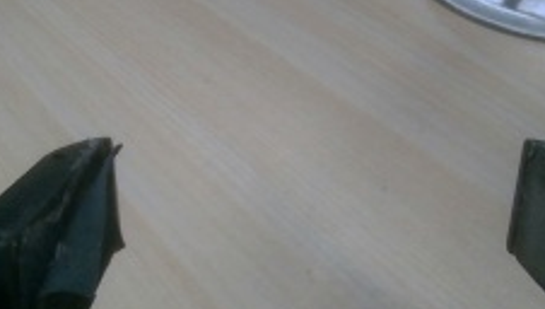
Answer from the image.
Input: how far is it the surface at (167, 63) to the surface at (264, 129)
Output: 55 millimeters
Input: Quick check: how far is the surface at (230, 264) from the surface at (177, 199)?
Output: 31 millimeters
Input: Tell me the distance from the viewpoint to the surface at (157, 235).
Output: 171 millimeters
Input: Say the depth of the surface at (264, 129).
Output: 188 millimeters
Input: In this picture, how far from the camera is the surface at (177, 199)?
Output: 178 millimeters
Input: What's the straight distance from the surface at (157, 235) over to the surface at (307, 121)?
Output: 64 millimeters
Input: Estimate depth: the surface at (307, 121).
Output: 187 millimeters
